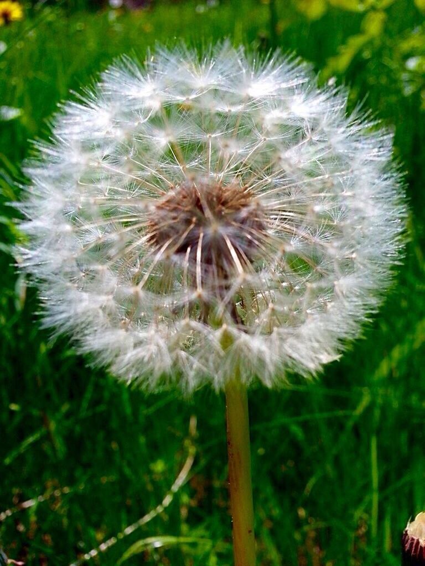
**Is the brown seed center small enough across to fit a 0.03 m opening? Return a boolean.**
True

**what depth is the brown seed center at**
0.146 m.

